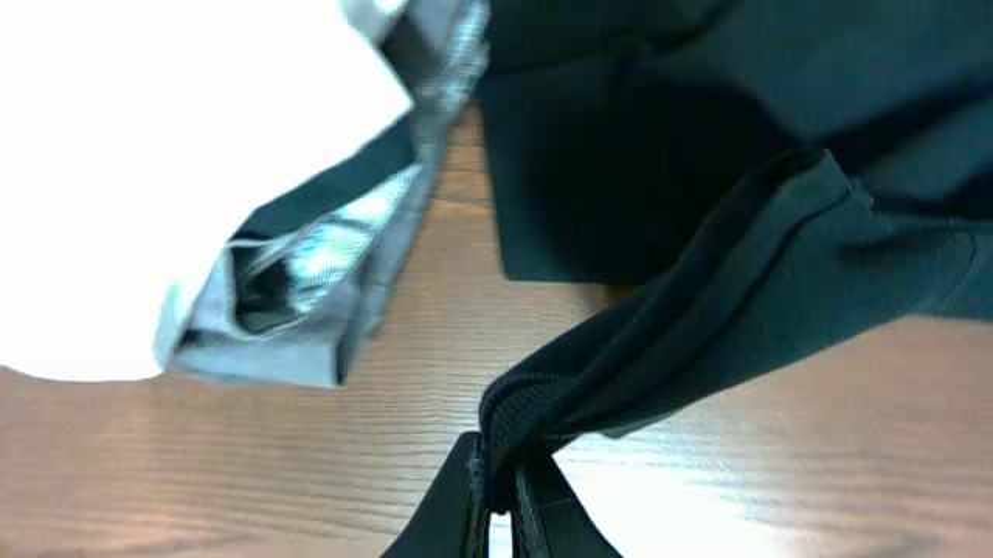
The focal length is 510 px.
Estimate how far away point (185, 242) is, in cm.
18.9
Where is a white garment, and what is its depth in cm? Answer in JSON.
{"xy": [183, 103], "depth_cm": 16.2}
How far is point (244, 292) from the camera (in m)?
0.21
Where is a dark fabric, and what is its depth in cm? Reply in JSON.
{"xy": [384, 157], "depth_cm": 20.5}
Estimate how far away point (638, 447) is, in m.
0.27
